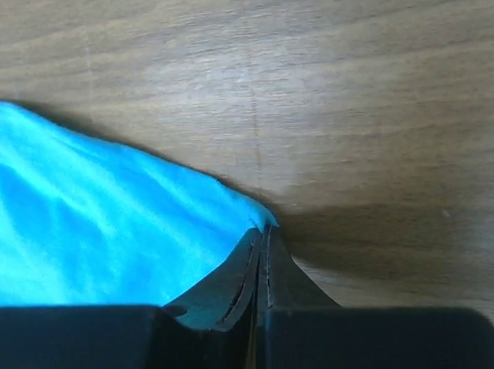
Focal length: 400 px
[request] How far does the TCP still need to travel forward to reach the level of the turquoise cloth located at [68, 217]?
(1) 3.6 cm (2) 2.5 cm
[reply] (2)
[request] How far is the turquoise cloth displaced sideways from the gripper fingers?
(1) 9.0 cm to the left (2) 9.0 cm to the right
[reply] (1)
